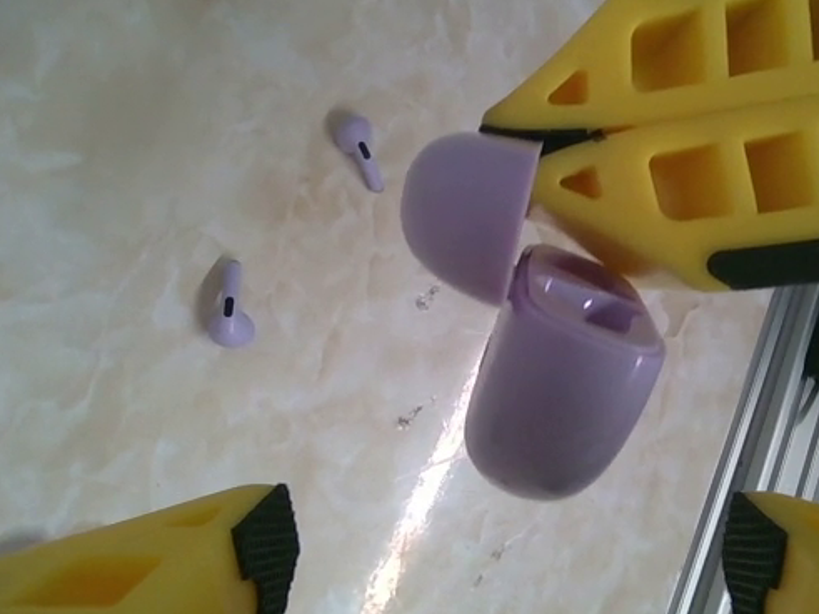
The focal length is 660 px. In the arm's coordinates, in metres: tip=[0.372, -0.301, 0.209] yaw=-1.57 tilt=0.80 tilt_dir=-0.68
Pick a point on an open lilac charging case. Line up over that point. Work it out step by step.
Open lilac charging case: at (559, 377)
Spot straight below the gripper: (241, 423)
Error right in the picture ≈ -0.004 m
Error up in the picture ≈ 0.021 m
Picture right, in the arm's axes = (cos(yaw), sin(yaw)) = (cos(-1.57), sin(-1.57)) = (0.001, -1.000)
Picture up, in the arm's axes = (-sin(yaw), cos(yaw)) = (1.000, 0.001)
Move = error right × picture right + error up × picture up = -0.004 × (0.001, -1.000) + 0.021 × (1.000, 0.001) = (0.021, 0.004) m
New position = tip + move = (0.372, -0.301) + (0.021, 0.004) = (0.393, -0.297) m
Distance to move = √(0.021² + 0.004²) = 0.021 m
Already lined up (within 0.02 m)? 0.021 ≥ 0.02, so no
